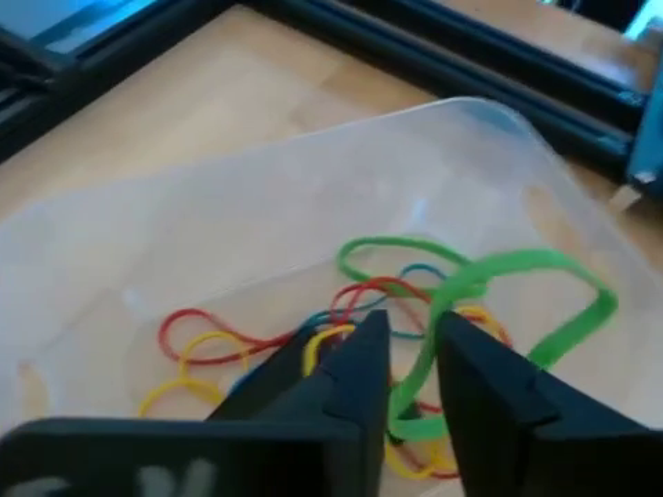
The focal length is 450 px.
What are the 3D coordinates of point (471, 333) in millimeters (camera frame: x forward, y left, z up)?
(89, -29, -17)

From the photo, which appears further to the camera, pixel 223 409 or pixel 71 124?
pixel 71 124

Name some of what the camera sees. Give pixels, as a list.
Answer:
- green rubber band (421, 365)

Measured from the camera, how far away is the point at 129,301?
0.210 m

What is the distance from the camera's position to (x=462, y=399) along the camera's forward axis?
81 mm

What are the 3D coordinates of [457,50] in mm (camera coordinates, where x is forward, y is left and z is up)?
(324, -93, 146)

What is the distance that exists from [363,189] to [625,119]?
190 mm

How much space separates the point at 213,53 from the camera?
30.7 cm

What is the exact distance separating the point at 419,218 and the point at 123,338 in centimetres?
15.8

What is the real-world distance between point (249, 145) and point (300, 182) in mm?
41

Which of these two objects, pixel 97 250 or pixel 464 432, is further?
pixel 97 250

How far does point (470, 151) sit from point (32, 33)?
26.7 centimetres

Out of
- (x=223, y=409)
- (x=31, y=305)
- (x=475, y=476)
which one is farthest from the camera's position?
(x=31, y=305)

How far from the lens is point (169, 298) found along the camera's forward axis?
0.212 meters

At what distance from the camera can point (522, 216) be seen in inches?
10.01

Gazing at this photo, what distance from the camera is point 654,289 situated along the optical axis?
0.234 meters

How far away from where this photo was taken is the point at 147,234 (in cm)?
23.0

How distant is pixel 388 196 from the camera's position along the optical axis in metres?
0.253
